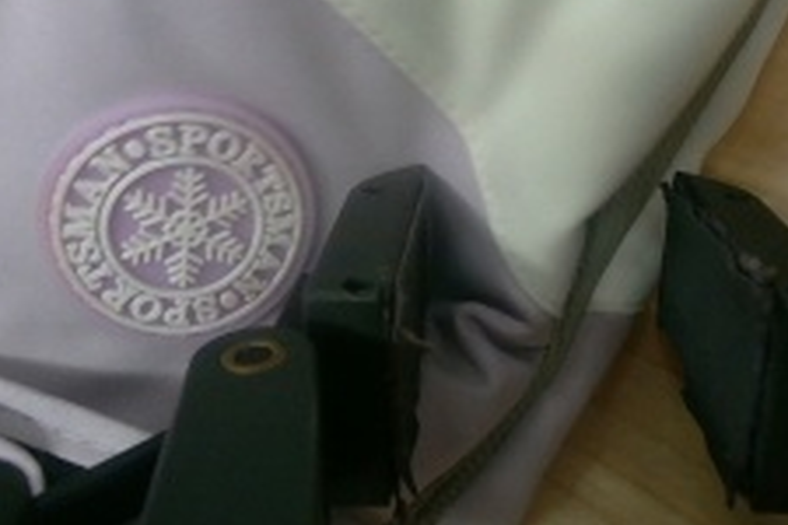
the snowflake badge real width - 3.2 cm
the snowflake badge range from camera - 9.3 cm
